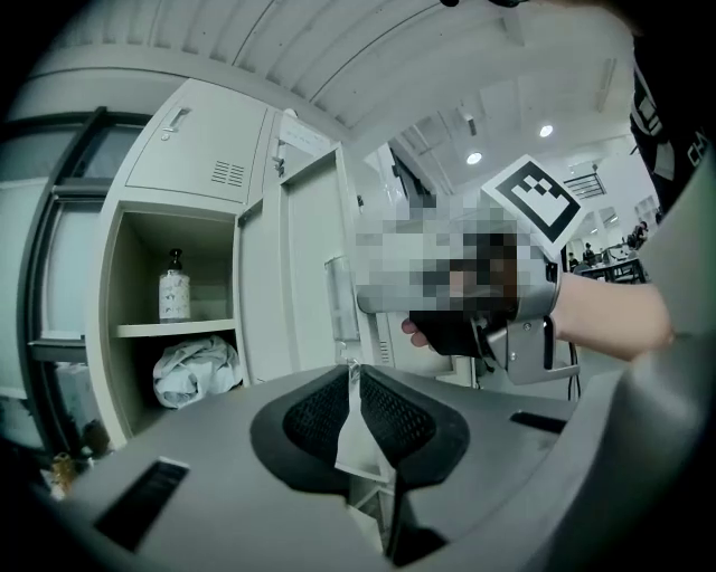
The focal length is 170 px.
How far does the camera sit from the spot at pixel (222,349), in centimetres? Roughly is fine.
34 centimetres or so.
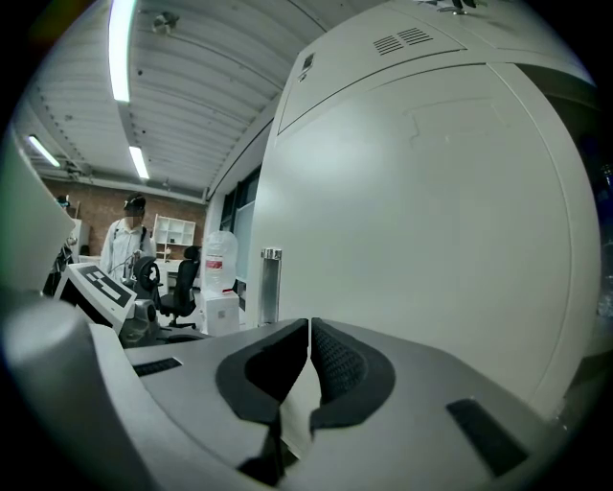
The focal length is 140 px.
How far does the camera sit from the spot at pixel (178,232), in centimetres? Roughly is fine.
321 centimetres or so.
